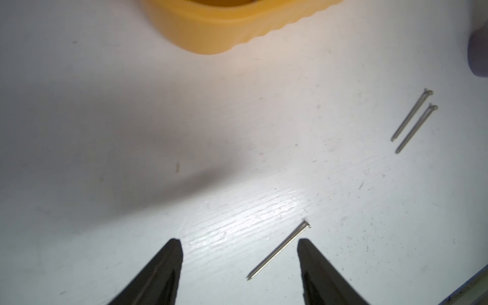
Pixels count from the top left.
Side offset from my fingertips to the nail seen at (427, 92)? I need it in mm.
220 mm right.
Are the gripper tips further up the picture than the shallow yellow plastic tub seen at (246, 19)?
No.
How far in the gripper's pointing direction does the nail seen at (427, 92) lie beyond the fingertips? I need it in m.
Approx. 0.145 m.
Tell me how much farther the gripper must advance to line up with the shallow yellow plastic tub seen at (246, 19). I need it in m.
Approx. 0.029 m.
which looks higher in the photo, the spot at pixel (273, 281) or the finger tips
The finger tips.
